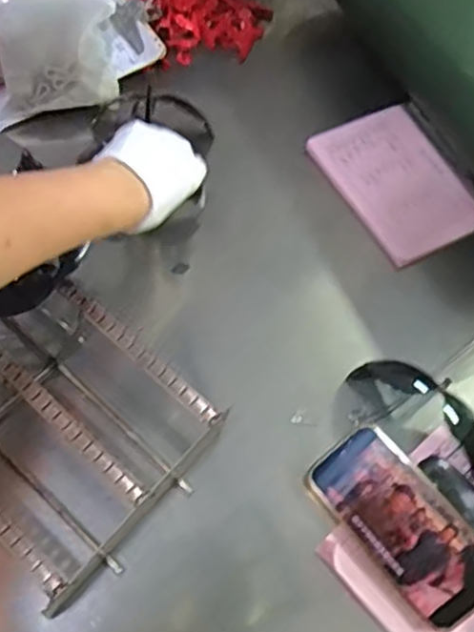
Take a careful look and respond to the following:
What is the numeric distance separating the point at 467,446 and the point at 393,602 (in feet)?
0.51

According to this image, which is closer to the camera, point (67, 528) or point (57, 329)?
point (67, 528)

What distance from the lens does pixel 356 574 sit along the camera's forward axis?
58.0cm

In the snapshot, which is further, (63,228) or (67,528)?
(67,528)

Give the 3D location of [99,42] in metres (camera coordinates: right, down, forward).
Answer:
(-0.153, -0.304, 0.759)

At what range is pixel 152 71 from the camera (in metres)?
0.81

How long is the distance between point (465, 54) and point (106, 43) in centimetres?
38.0

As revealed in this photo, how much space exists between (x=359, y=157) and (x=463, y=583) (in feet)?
1.46

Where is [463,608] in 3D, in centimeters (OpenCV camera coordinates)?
(17.3, 22.6, 56.3)

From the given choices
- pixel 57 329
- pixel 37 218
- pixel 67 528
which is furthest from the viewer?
pixel 57 329

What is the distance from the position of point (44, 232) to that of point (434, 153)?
0.51m

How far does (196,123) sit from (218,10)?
18.5cm

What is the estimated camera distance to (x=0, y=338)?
0.72m

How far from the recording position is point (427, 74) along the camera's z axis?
2.408 ft

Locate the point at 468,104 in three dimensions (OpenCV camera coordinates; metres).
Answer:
(0.227, -0.210, 0.716)

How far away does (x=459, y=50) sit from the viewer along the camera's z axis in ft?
2.35

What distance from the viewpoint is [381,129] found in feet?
2.67

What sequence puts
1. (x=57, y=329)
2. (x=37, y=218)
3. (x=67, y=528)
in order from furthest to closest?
(x=57, y=329) > (x=67, y=528) > (x=37, y=218)

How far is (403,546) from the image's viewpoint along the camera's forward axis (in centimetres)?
57.9

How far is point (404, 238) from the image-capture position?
0.74 metres

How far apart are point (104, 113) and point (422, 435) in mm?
476

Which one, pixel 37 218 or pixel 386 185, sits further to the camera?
pixel 386 185

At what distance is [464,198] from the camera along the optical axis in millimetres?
779
